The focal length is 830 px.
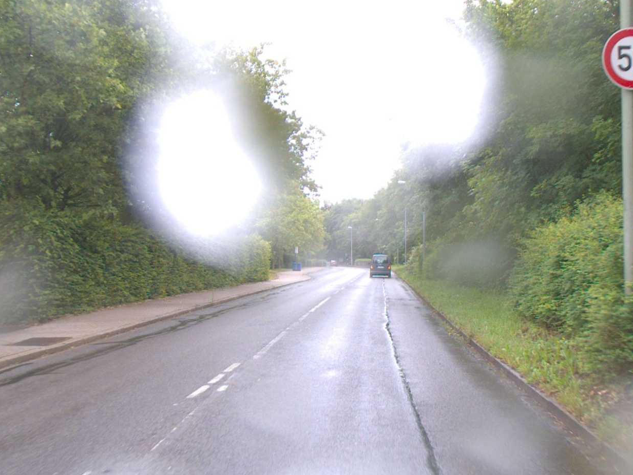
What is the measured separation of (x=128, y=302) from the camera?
83.6ft

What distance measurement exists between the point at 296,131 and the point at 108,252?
19.8 m

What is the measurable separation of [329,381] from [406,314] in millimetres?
11556

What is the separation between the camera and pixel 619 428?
6588mm

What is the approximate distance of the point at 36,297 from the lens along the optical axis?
746 inches

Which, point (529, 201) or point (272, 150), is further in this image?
point (272, 150)

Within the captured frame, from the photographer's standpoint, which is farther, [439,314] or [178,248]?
[178,248]

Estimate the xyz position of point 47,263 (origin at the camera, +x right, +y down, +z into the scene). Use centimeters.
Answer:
(-609, 57, 1921)

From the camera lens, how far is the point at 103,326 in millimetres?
18489

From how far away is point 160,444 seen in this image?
668cm

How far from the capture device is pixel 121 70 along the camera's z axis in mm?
20943

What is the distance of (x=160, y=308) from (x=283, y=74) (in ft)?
70.5

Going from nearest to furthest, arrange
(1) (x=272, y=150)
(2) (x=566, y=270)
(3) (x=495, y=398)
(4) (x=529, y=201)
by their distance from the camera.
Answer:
(3) (x=495, y=398) → (2) (x=566, y=270) → (4) (x=529, y=201) → (1) (x=272, y=150)

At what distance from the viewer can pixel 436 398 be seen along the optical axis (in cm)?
898

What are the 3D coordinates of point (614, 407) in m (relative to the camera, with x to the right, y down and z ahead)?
(2.81, 1.53, 7.63)

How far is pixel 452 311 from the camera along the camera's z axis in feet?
65.5

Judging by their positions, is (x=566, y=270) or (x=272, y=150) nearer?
(x=566, y=270)

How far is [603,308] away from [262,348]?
6548 mm

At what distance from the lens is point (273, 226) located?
78.7 metres

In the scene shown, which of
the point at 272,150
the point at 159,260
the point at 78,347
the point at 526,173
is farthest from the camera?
the point at 272,150

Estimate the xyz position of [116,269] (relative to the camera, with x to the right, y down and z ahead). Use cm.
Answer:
(-570, 88, 2411)

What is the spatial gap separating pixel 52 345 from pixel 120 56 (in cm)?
983

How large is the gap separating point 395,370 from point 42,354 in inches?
241
